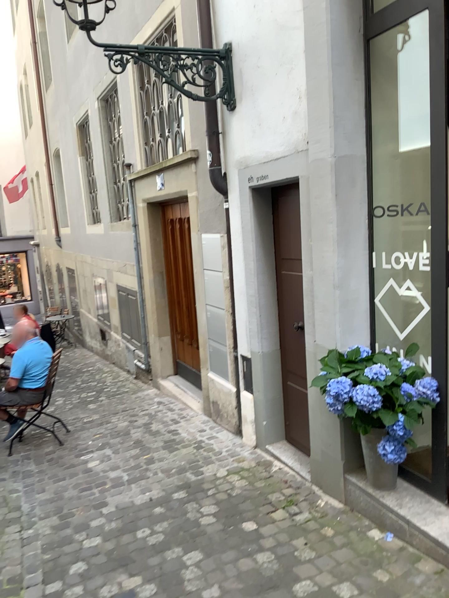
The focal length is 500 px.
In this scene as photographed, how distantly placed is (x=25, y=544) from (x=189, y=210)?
2955 millimetres

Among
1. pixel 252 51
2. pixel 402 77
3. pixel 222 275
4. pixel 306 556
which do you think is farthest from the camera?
pixel 222 275

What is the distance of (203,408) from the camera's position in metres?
4.81

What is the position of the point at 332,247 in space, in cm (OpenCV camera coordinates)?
(57, -27, 267)

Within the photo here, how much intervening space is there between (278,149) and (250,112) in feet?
1.51

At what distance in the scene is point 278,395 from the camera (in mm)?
3697

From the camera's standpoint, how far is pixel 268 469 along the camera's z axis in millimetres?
3480

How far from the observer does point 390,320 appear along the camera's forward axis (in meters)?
2.98

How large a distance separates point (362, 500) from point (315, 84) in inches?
88.6

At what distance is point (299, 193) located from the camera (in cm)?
292

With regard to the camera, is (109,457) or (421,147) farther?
(109,457)

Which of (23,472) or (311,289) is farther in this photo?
(23,472)

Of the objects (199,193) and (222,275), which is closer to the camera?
(222,275)

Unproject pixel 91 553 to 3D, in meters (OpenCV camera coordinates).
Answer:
(-0.74, 1.41, 2.72)

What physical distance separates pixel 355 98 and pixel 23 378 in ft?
12.0

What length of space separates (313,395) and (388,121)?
1.63 meters

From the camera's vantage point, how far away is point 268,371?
366cm

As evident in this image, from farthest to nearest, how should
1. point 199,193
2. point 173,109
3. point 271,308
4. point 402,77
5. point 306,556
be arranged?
point 173,109 > point 199,193 > point 271,308 > point 402,77 > point 306,556

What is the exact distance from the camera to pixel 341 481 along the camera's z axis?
9.33ft

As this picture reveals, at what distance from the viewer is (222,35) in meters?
3.47

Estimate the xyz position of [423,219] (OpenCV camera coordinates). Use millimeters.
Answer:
(1169, -459, 2938)

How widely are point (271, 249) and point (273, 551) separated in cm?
191

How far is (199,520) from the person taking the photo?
291 cm
